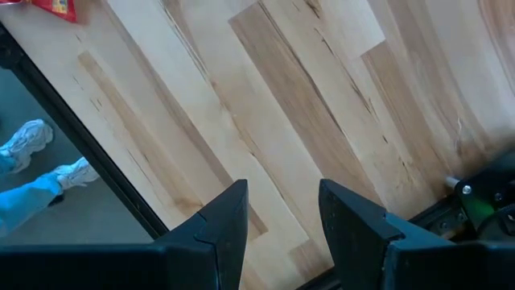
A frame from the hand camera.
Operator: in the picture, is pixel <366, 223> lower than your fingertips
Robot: Yes.
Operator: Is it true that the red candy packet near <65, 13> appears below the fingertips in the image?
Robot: No.
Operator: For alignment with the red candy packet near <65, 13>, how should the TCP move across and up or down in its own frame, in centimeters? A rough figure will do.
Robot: Move the gripper 19 centimeters to the left and 9 centimeters up.
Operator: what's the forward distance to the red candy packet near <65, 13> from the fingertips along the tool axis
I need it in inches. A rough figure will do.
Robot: About 7 inches, forward only.
